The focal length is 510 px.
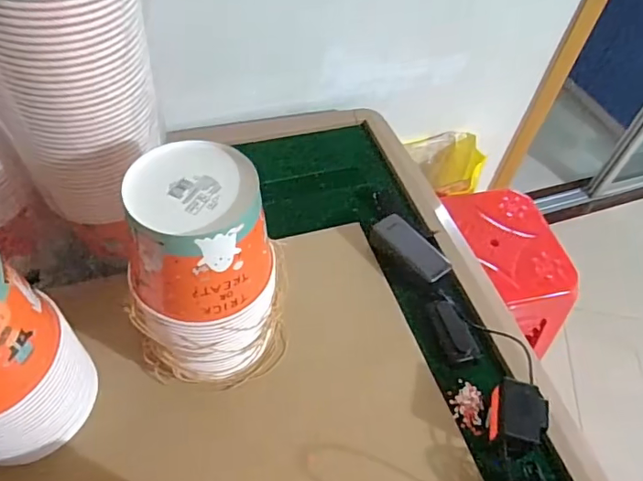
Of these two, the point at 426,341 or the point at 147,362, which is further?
the point at 426,341

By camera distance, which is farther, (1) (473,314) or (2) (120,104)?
(1) (473,314)

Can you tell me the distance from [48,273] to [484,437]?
61.6 centimetres

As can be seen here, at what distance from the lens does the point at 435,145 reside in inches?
52.31

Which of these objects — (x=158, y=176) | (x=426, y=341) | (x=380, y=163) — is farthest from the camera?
(x=380, y=163)

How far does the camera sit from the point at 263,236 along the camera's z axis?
548mm

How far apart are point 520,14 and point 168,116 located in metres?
0.847

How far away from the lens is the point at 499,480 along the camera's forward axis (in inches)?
24.20

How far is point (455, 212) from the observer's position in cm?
112.8

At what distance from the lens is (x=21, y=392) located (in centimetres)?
51.1

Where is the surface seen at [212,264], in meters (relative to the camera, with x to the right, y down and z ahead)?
(-0.105, 0.023, 0.496)

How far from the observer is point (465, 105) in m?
1.393

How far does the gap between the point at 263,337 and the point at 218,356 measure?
0.224 feet

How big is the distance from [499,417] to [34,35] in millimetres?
650

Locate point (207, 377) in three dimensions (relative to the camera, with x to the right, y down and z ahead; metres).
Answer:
(-0.145, 0.174, 0.656)

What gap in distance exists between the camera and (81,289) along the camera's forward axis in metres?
0.724

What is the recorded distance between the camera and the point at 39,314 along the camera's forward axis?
514mm

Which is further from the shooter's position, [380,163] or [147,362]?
[380,163]

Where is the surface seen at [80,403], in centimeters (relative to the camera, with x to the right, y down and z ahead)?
(-28.5, 19.3, 60.9)

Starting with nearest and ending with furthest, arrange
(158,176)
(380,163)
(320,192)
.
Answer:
(158,176) < (320,192) < (380,163)

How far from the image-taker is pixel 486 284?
81.4cm

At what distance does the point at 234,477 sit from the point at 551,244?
2.573 feet

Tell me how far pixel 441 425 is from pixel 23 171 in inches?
24.00
